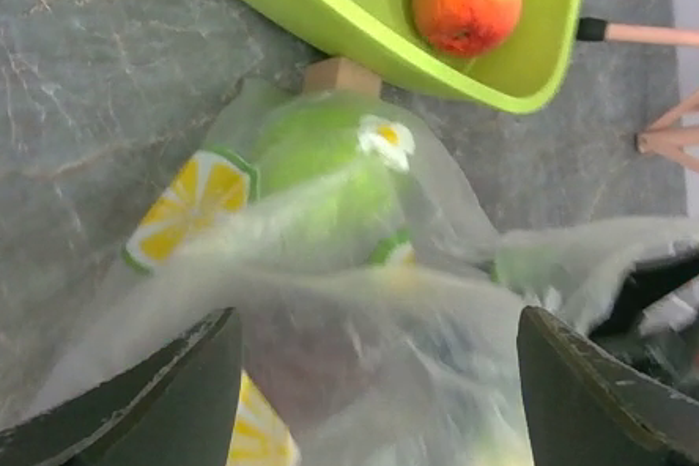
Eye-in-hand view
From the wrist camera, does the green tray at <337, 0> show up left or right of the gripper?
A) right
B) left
B) left

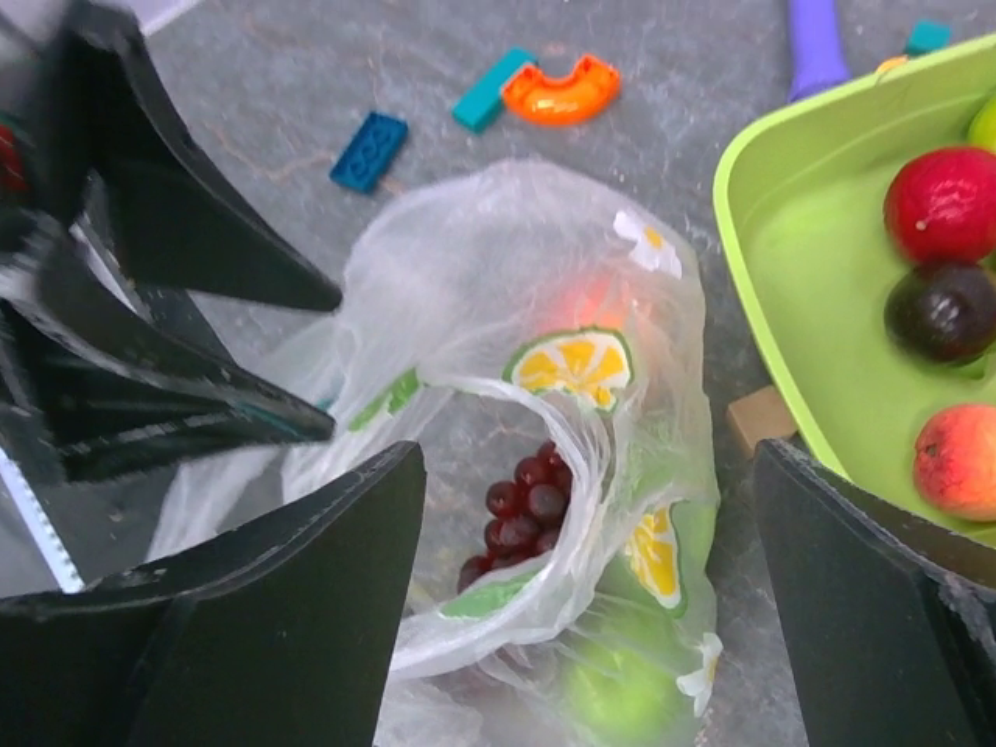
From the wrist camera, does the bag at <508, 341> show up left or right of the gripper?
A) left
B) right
A) left

